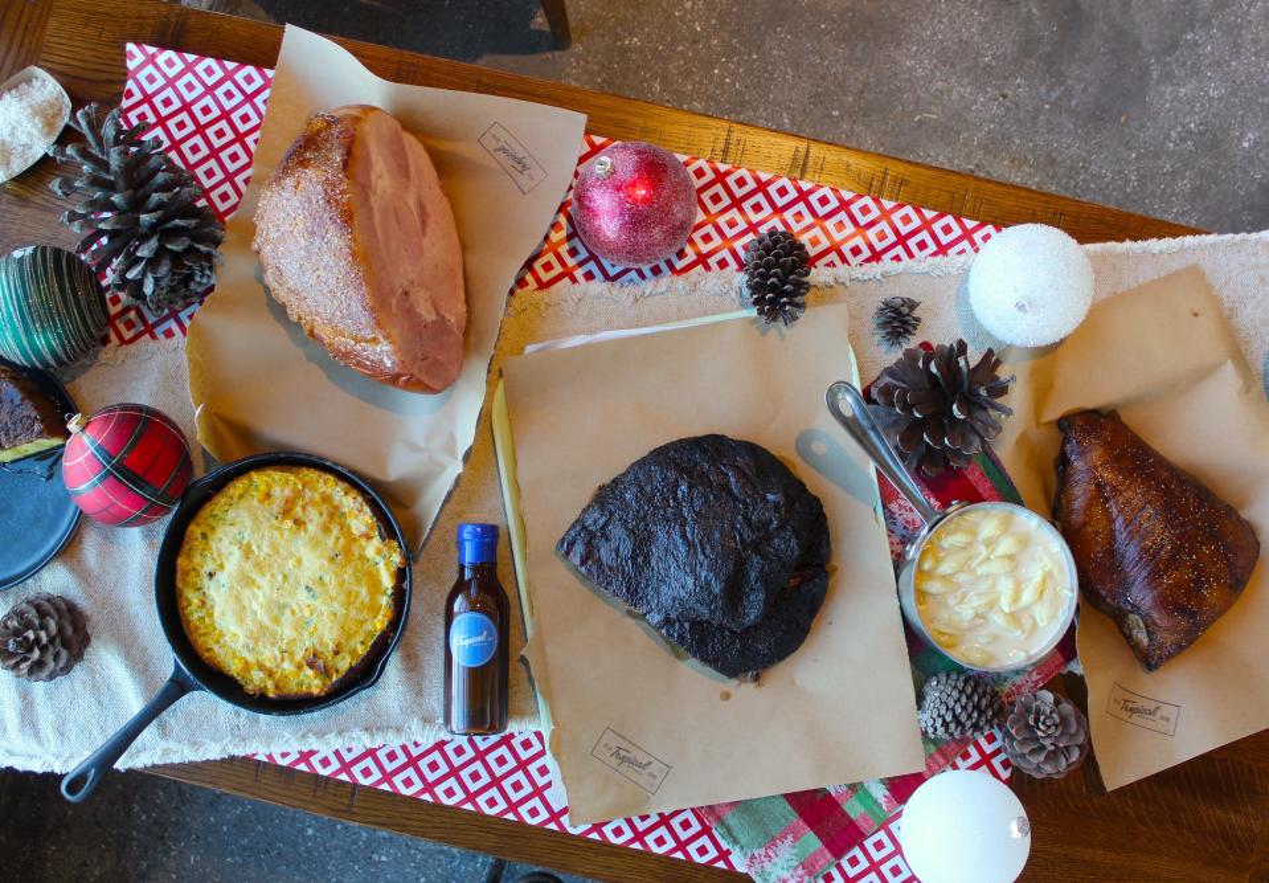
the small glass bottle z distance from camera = 104.0 cm.
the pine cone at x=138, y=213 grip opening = 11.8 cm.
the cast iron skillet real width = 20.0 cm.
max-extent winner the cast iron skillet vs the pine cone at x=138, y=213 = The cast iron skillet.
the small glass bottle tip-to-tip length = 18.5 cm.
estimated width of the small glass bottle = 5.4 cm.
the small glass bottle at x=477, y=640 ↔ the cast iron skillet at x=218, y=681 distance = 22.6 cm.
